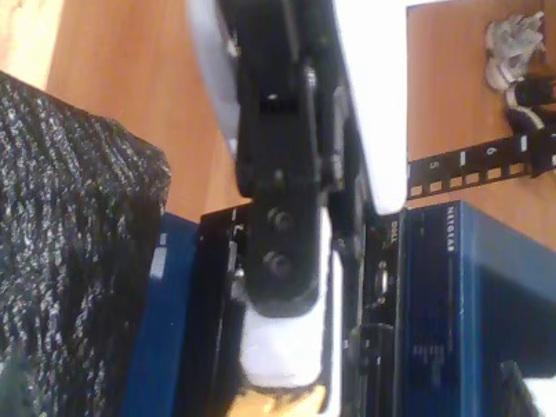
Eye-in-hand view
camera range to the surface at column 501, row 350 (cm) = 57.3
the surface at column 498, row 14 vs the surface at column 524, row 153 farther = surface at column 498, row 14
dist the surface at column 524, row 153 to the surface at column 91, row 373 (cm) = 33.3
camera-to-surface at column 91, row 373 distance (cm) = 59.9
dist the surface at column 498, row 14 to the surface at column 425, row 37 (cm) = 79.7
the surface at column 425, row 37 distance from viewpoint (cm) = 354.5
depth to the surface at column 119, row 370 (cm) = 61.9
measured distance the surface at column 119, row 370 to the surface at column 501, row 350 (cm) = 27.0
